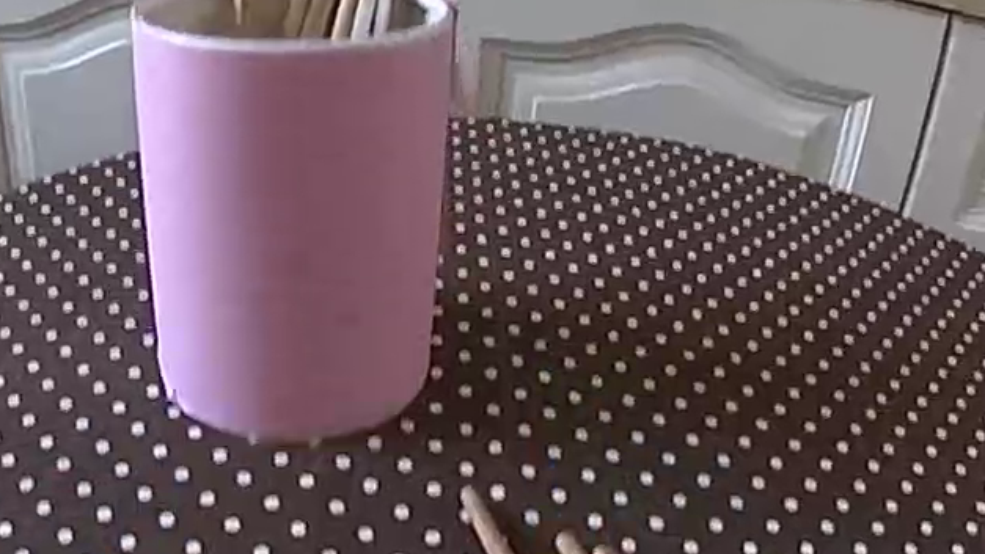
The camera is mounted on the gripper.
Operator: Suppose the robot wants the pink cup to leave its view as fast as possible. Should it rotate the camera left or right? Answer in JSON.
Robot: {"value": "right"}
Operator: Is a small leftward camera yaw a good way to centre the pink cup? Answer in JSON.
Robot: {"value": "yes"}
